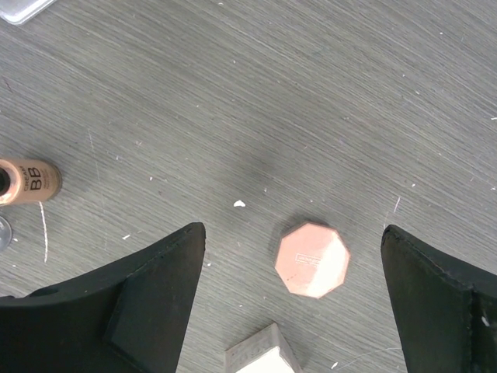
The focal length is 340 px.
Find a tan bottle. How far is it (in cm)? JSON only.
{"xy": [12, 182], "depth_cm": 24.4}
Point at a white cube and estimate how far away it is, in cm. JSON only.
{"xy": [261, 355], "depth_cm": 27.6}
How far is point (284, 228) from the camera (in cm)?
32.1
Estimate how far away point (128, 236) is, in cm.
30.5
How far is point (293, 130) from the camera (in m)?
0.318
